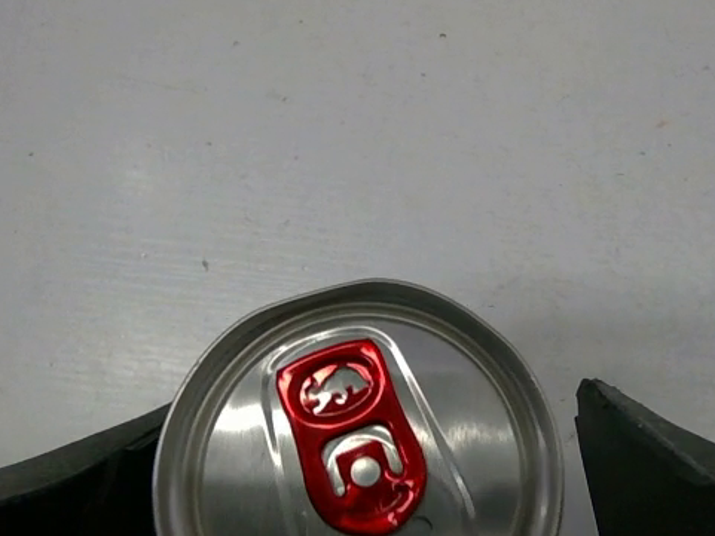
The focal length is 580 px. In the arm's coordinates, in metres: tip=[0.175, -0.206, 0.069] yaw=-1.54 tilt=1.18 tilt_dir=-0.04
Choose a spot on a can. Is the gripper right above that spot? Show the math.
Can: at (358, 472)
Spot straight below the gripper: (414, 389)
Offset right in the picture ≈ -0.016 m
Offset up in the picture ≈ -0.025 m
Picture right, in the arm's axes = (cos(yaw), sin(yaw)) = (cos(-1.54), sin(-1.54)) = (0.031, -1.000)
Picture up, in the arm's axes = (-sin(yaw), cos(yaw)) = (1.000, 0.031)
Move = offset right × picture right + offset up × picture up = -0.016 × (0.031, -1.000) + (-0.025) × (1.000, 0.031) = (-0.025, 0.015) m
Target = tip + move = (0.175, -0.206) + (-0.025, 0.015) = (0.150, -0.191) m
Length of the move = √((-0.025)² + 0.015²) = 0.029 m
Lined up (within 0.02 m)? 0.029 ≥ 0.02, so no
